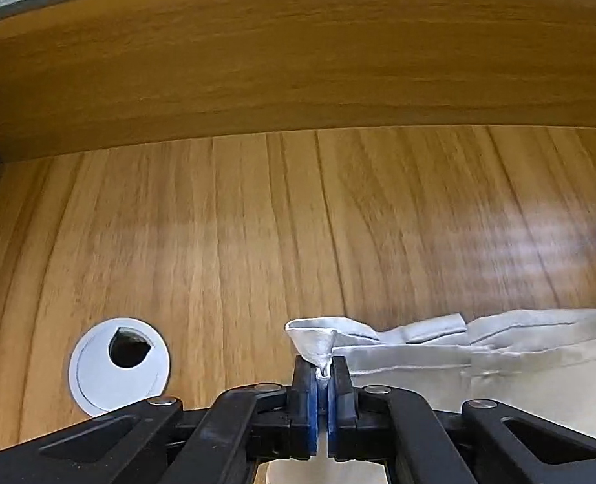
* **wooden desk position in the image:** (326,220)
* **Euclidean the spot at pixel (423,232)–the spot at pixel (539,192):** 9.4 centimetres
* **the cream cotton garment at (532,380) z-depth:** 22.9 centimetres
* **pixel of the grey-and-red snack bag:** not in view
